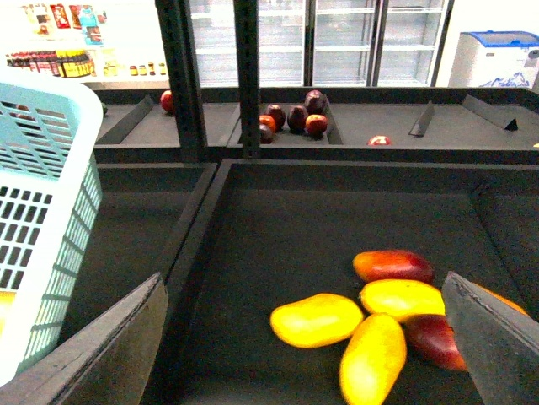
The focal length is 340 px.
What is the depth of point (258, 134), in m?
0.846
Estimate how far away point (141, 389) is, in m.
0.084
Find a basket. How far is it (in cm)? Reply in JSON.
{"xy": [51, 118], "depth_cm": 31.9}
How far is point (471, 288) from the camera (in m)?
0.090
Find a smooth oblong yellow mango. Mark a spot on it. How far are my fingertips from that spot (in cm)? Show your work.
Where the fingertips would meet: pixel (296, 282), depth ≈ 10.0 cm
Smooth oblong yellow mango: pixel (322, 320), depth ≈ 46.6 cm
Ahead = object depth - fingertip depth = 46.6 - 10.0 = 36.6 cm
Right of the fingertips ≈ 6.6 cm
Down from the fingertips ≈ 13.6 cm
Total distance = √(ahead² + right² + down²) = √(36.6² + 6.6² + 13.6²) = 39.6 cm
